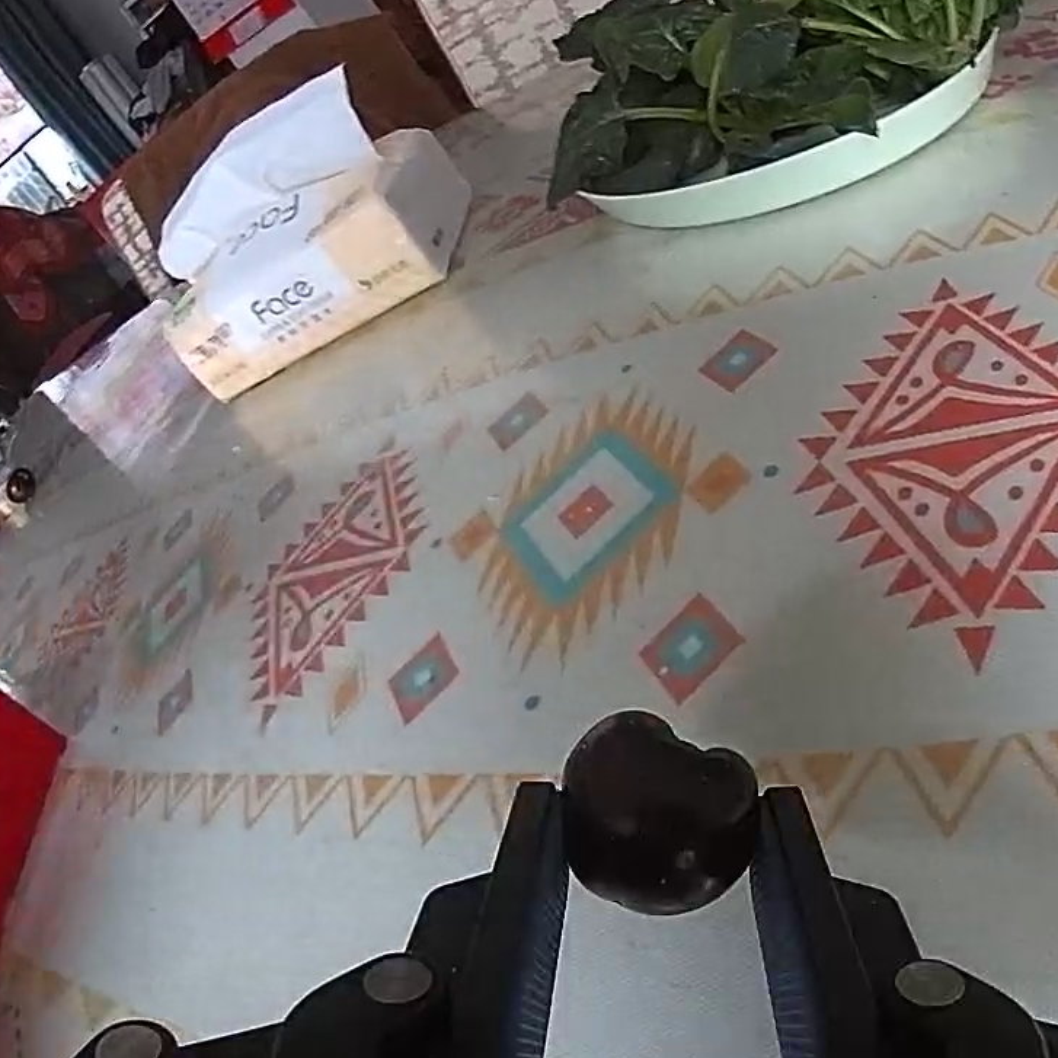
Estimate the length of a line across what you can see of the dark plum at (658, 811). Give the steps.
Real size ≈ 2.4 cm
Opposite edges: (616, 902), (691, 743)
Apparent size = sqrt((691 - 616)^2 + (902 - 743)^2) = 176 px
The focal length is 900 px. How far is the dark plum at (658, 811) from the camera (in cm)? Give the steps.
Distance from the camera = focal length * real size / apparent size = 900 * 2.4 / 176 = 12.3 cm
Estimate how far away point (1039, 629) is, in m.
0.14
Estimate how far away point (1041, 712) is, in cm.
13.5
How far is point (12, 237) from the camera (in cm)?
276.2
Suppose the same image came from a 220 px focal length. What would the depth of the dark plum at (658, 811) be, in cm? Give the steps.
Distance from the camera = focal length * real size / apparent size = 220 * 2.4 / 176 = 3.0 cm
